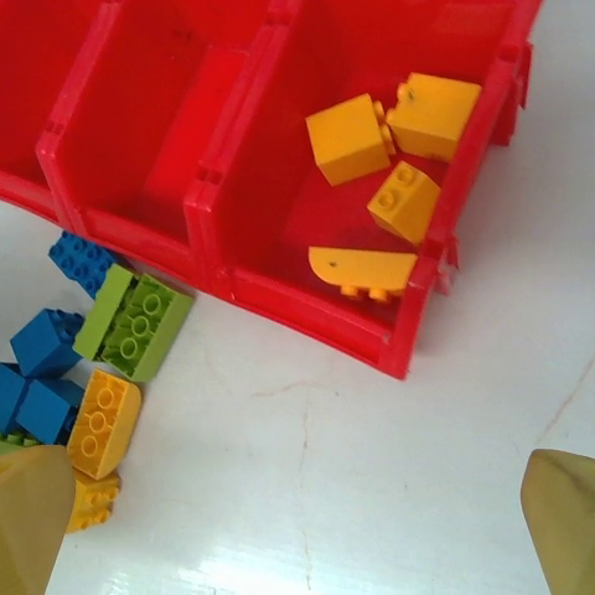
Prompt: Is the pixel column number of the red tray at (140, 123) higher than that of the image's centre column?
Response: no

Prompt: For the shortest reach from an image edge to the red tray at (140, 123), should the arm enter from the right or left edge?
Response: left

